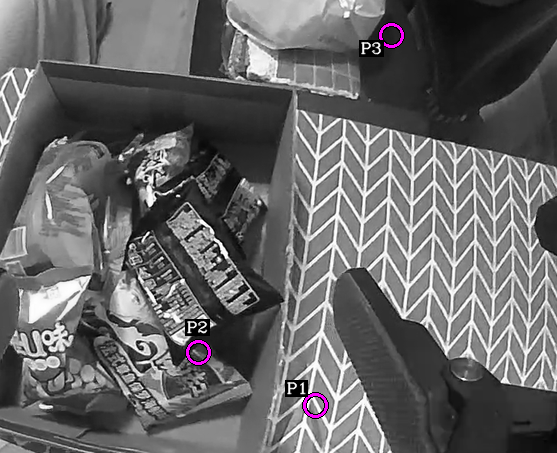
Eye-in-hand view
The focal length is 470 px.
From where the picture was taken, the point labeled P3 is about 832 millimetres away.
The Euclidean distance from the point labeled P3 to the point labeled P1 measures 689 millimetres.
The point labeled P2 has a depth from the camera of 350 millimetres.
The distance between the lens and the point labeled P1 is 415 millimetres.
